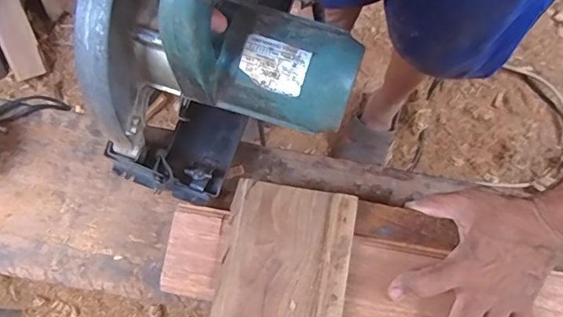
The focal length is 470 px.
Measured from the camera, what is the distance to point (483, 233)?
0.42 metres

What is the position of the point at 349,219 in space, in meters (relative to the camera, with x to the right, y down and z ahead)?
(0.063, 0.058, 0.452)

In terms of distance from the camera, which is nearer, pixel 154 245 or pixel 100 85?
pixel 100 85

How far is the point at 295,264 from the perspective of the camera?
1.452 ft

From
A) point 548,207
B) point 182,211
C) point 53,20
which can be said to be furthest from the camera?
point 53,20

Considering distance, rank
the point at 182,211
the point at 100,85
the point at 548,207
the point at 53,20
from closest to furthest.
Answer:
the point at 100,85, the point at 548,207, the point at 182,211, the point at 53,20

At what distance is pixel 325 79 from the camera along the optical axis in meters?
0.37

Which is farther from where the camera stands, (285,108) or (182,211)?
(182,211)

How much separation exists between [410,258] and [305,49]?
0.23m

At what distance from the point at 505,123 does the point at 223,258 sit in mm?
1001

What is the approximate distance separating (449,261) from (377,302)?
0.07 meters

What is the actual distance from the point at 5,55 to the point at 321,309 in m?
0.98

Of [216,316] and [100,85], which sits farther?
[216,316]

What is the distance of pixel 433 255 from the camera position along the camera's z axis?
18.35 inches

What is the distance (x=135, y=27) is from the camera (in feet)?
1.22

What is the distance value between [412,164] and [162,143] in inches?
32.44

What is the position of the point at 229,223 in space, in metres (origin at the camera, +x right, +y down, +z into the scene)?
(-0.051, 0.063, 0.452)

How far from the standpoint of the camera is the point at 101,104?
1.234 ft

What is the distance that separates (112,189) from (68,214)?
0.05m

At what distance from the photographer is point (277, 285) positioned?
0.44m

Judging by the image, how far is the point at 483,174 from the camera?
1.20 metres

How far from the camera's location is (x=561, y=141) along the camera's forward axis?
1.22m

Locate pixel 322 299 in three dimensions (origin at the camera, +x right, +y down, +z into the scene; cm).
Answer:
(3.7, 13.0, 43.2)
